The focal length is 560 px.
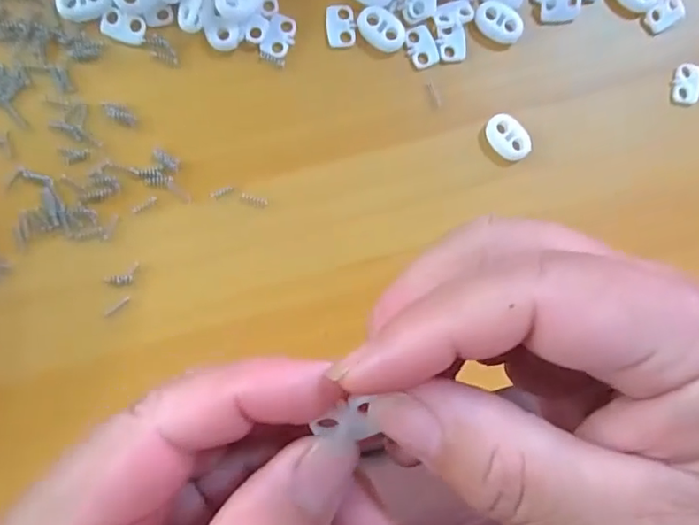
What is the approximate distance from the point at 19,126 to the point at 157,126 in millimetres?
56

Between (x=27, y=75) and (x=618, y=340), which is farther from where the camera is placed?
(x=27, y=75)

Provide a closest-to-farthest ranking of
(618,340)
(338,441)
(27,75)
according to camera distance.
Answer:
1. (618,340)
2. (338,441)
3. (27,75)

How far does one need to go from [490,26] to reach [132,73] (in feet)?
0.517

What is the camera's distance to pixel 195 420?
11.3 cm

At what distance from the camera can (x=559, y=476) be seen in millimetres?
104

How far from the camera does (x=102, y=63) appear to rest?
0.242 metres

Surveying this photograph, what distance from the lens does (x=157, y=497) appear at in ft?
0.369

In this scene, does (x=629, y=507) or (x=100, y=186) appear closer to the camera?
(x=629, y=507)

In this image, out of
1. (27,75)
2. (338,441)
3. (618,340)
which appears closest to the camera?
(618,340)

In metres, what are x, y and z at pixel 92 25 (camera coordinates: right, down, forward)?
(-0.109, -0.101, 0.241)

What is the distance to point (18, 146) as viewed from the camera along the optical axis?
238 mm

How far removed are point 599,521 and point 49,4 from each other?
0.887 feet

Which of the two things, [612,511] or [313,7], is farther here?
[313,7]

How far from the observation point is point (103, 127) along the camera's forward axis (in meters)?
0.240

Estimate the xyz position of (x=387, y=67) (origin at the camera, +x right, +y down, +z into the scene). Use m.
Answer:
(0.017, -0.087, 0.250)

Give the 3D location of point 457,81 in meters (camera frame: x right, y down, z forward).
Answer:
(0.049, -0.082, 0.253)

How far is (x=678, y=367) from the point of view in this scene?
9.9cm

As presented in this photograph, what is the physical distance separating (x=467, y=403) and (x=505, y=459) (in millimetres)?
13

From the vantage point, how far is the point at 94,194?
0.239 metres

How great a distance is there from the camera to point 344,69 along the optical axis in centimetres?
25.0

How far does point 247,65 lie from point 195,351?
12.6cm
